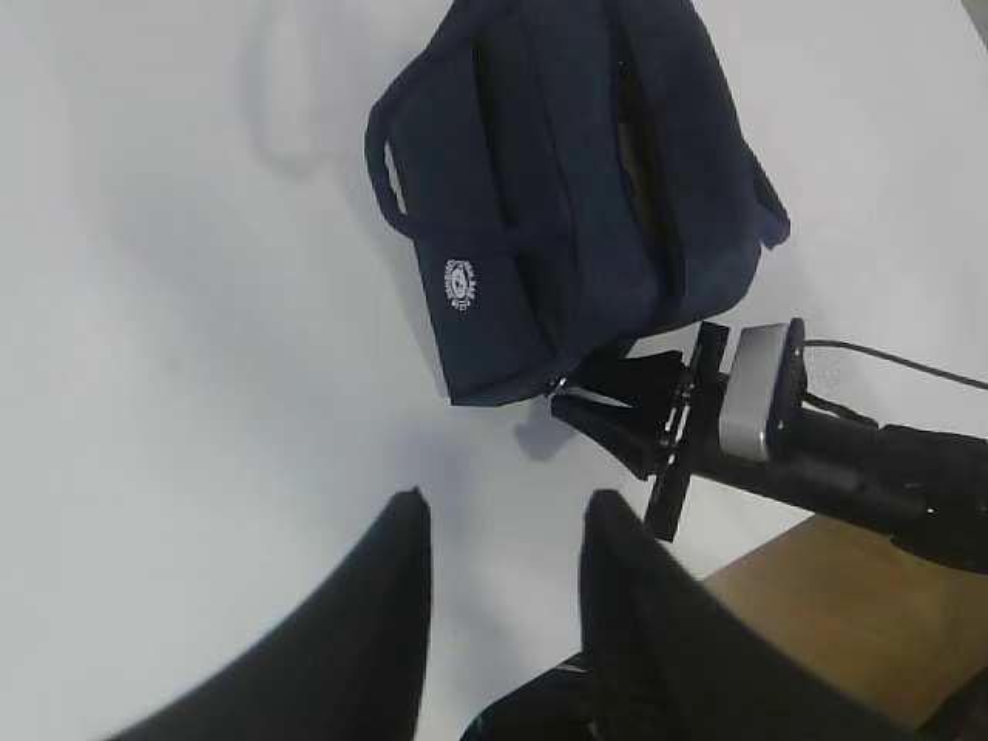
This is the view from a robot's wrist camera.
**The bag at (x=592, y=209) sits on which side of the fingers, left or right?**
Right.

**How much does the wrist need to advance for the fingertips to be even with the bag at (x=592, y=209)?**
21.7 cm.

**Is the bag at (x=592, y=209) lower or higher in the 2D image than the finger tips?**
Higher.

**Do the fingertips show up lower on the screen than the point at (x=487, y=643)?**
No.

